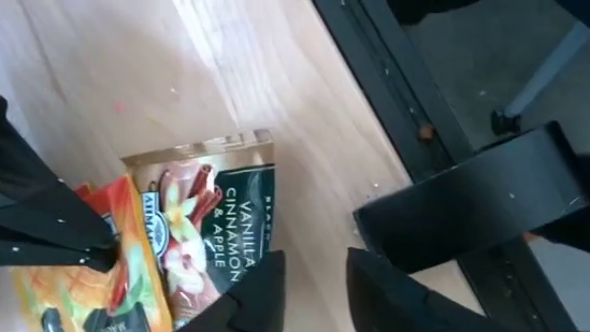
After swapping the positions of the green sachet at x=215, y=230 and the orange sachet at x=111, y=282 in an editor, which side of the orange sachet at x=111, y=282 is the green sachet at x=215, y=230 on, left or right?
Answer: left
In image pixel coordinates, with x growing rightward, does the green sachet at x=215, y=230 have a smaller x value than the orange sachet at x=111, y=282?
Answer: no
